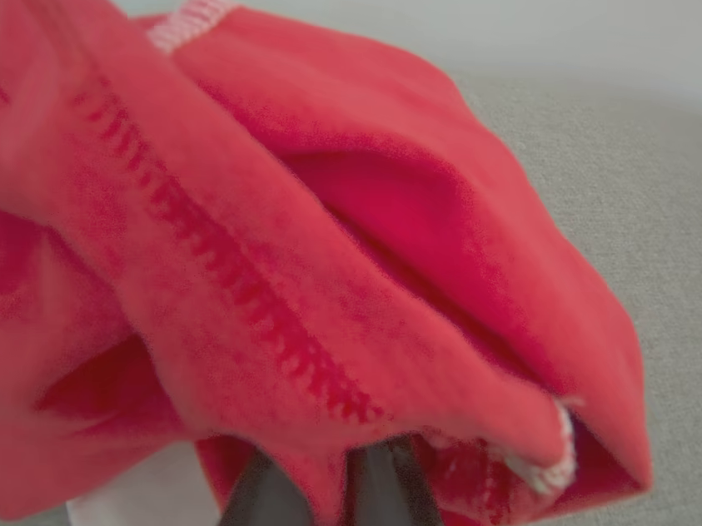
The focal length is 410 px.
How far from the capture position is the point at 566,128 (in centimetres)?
24.7

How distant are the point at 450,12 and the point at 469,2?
0.050 feet

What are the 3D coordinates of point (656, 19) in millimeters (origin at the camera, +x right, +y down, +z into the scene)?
(266, -212, 370)

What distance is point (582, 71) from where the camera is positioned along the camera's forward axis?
0.411 meters

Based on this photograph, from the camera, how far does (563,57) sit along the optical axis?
0.397 metres

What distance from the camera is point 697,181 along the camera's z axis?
257 millimetres

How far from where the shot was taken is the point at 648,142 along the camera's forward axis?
26.1 centimetres

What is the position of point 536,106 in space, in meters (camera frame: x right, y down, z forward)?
(0.109, -0.092, 0.253)

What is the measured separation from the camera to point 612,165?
24.1 centimetres

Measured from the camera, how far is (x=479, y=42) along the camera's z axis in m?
0.380

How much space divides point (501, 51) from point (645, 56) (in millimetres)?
141

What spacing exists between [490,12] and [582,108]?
155 mm

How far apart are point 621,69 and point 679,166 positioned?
20.6cm

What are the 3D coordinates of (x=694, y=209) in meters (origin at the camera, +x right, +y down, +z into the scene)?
(0.200, -0.031, 0.241)

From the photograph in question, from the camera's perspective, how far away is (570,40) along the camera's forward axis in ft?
1.260

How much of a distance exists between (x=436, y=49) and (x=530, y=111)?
168 millimetres

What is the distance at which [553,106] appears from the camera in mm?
253
